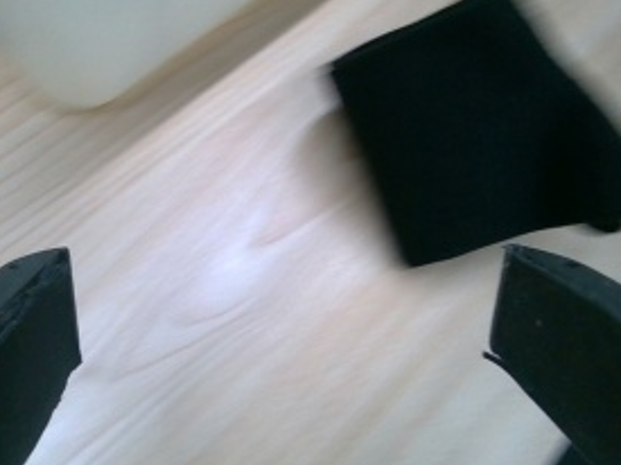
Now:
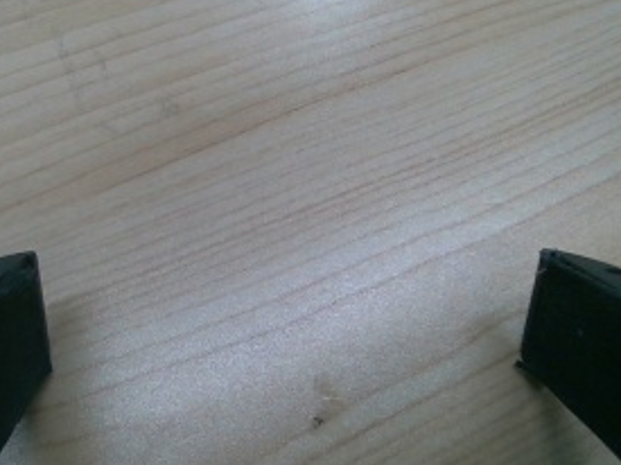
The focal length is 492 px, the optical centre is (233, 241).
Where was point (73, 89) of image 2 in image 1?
out of view
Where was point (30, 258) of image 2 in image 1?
on the gripper
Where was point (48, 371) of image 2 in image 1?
on the gripper
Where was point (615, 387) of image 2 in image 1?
on the gripper
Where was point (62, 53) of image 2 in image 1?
out of view
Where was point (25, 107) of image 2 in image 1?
out of view
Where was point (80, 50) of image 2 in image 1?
out of view
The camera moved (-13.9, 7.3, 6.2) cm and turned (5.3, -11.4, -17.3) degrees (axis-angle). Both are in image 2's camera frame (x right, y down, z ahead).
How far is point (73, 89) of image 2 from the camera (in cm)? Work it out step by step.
Same point in image 1: out of view, so can't triangulate
Depth by eye ~ 13.0 cm
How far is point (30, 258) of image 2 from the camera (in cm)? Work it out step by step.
Same point in image 1: it moves with the camera, so can't triangulate
Depth by eye ~ 8.4 cm
